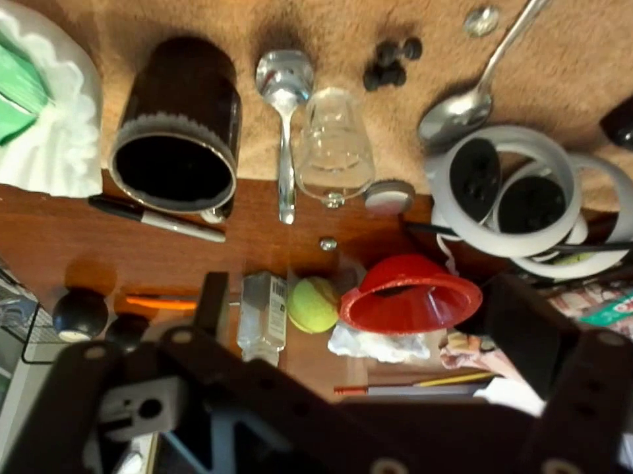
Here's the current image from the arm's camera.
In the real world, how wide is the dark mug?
Roughly 0.066 m.
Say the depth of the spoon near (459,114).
Roughly 0.331 m.
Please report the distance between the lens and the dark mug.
Roughly 0.302 m.
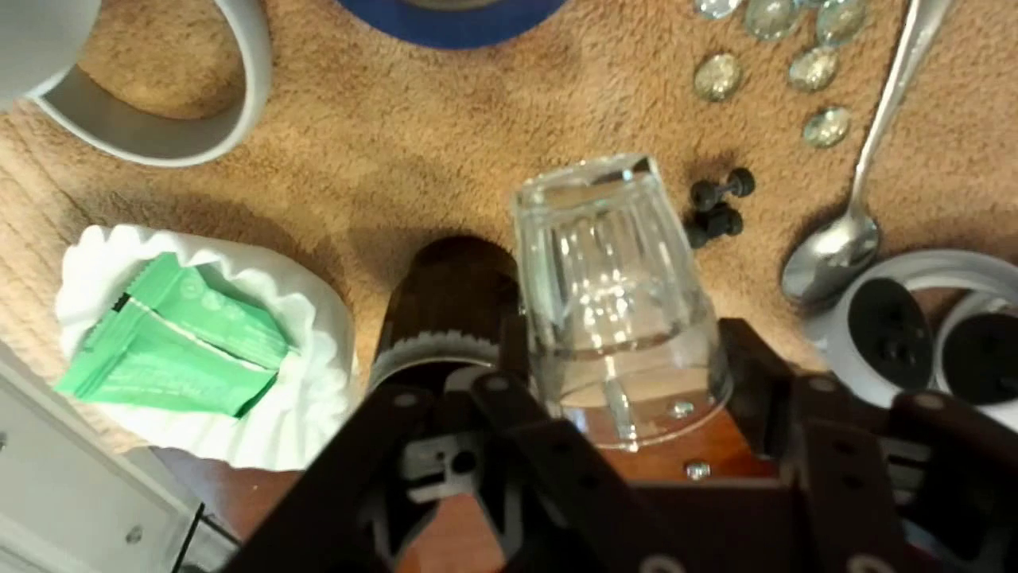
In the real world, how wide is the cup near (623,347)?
Roughly 0.045 m.
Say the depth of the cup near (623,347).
Roughly 0.139 m.
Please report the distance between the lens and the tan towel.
Roughly 0.247 m.
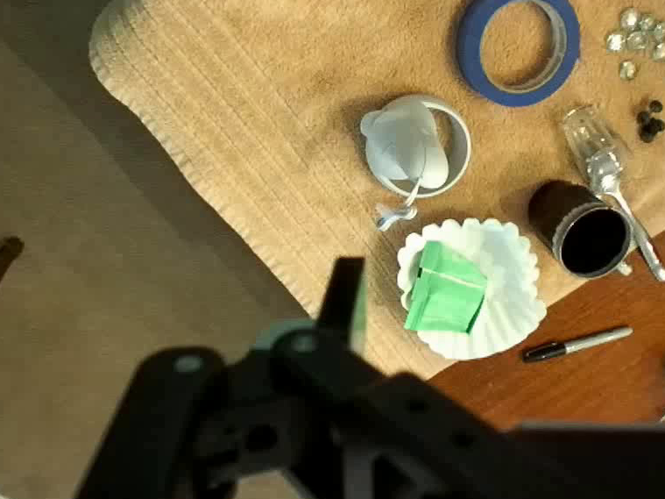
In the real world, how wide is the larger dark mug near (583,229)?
Roughly 0.066 m.
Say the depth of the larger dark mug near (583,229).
Roughly 0.610 m.
